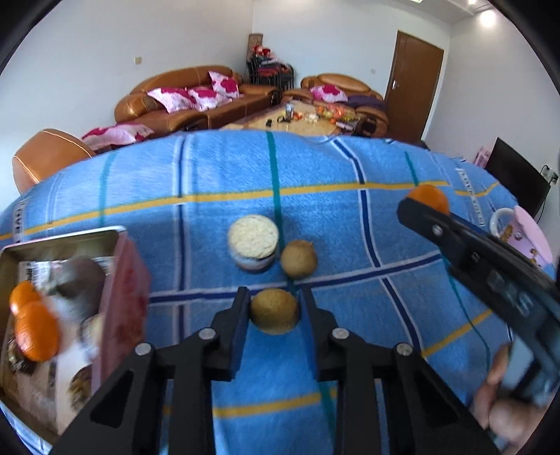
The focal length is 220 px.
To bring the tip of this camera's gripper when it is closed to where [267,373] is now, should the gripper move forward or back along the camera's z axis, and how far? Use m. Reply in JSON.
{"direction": "back", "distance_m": 0.022}

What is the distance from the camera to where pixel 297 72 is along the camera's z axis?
9.789 ft

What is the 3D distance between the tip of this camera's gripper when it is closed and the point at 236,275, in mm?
37

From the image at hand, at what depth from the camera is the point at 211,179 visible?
0.542 ft

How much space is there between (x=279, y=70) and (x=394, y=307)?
376.8 cm

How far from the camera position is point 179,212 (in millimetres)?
160

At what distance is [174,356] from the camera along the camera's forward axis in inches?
2.63

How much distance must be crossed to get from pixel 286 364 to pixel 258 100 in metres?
2.863

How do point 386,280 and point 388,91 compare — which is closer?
point 386,280

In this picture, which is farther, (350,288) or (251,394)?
(350,288)

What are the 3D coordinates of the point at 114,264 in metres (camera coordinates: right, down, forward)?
(-0.089, 0.014, 0.095)

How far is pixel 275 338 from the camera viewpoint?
12.3 centimetres

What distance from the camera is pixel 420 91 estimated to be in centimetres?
241.4

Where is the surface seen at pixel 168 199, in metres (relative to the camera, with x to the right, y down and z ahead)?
(-0.086, -0.033, 0.159)

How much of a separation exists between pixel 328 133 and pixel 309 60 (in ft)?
9.341

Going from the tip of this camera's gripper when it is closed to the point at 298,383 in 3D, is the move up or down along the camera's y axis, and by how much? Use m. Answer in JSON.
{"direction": "down", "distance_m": 0.049}

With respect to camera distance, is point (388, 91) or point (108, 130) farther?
point (388, 91)

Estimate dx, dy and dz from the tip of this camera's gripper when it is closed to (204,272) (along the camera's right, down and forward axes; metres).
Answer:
(-0.052, -0.010, 0.023)

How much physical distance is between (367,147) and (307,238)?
12.6 cm

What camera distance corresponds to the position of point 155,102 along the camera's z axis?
1.509 meters

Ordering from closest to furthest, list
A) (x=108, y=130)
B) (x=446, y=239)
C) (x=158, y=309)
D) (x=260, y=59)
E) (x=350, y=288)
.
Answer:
(x=446, y=239) < (x=158, y=309) < (x=350, y=288) < (x=108, y=130) < (x=260, y=59)

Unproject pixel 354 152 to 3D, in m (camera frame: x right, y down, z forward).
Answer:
(0.081, -0.087, 0.192)

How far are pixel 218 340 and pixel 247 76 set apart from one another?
4.172 metres

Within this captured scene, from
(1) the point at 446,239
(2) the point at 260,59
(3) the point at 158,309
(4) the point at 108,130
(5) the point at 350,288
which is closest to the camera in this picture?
(1) the point at 446,239

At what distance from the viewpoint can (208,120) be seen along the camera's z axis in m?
1.670

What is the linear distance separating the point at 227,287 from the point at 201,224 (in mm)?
54

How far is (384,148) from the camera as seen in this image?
201 millimetres
